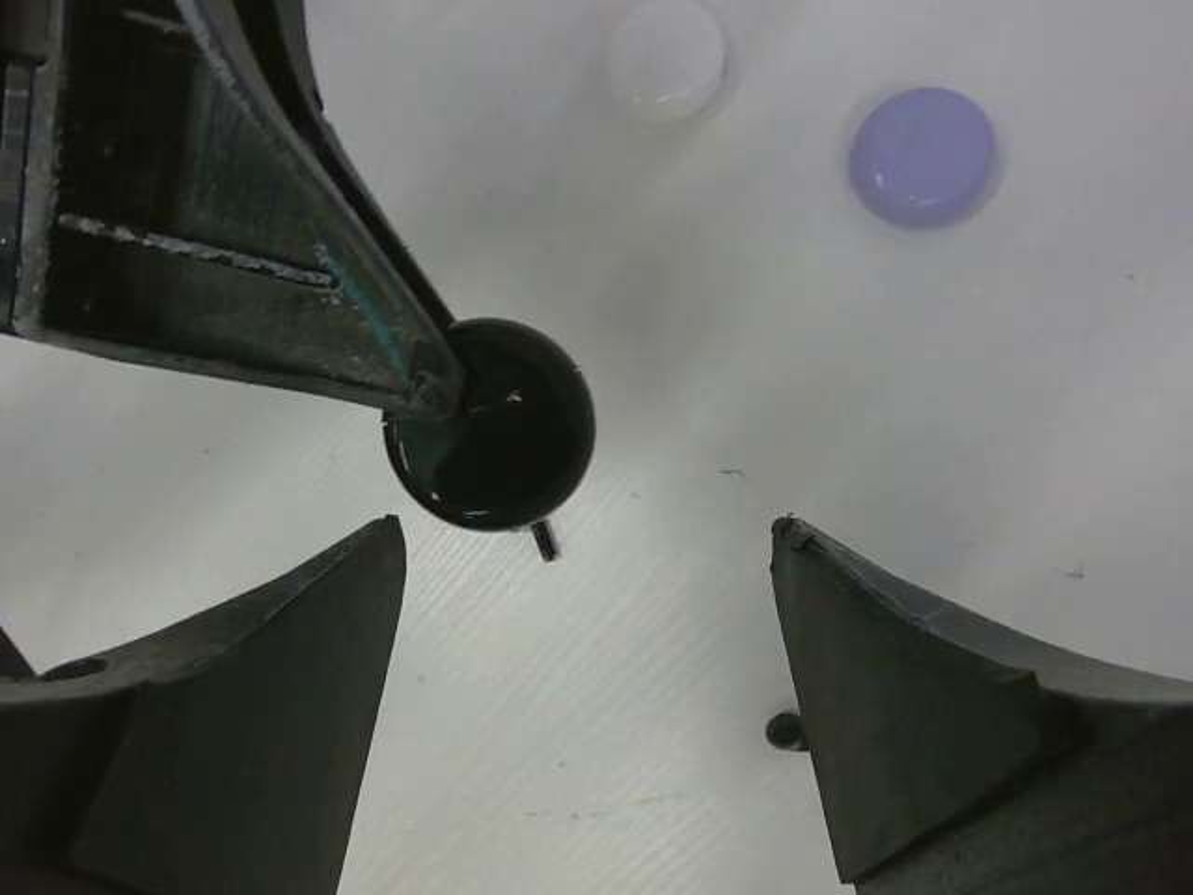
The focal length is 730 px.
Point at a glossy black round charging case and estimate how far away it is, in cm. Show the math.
Location: (494, 448)
Edge pixels: (453, 525), (530, 329)
Span in pixels = √((530 - 453)² + (525 - 329)²) = 211 px
True span ≈ 4.7 cm
Depth = focal length · true span / span in pixels = 730 · 4.7 / 211 = 16.3 cm
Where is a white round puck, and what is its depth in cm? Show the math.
Location: (664, 56)
Edge pixels: (606, 61), (726, 61)
Span in pixels = 726 - 606 = 120 px
True span ≈ 4.8 cm
Depth = focal length · true span / span in pixels = 730 · 4.8 / 120 = 29.2 cm
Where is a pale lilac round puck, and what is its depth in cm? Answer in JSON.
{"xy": [923, 155], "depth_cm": 25.7}
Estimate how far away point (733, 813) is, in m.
0.277
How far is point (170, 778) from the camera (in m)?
0.066
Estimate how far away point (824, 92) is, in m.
0.286
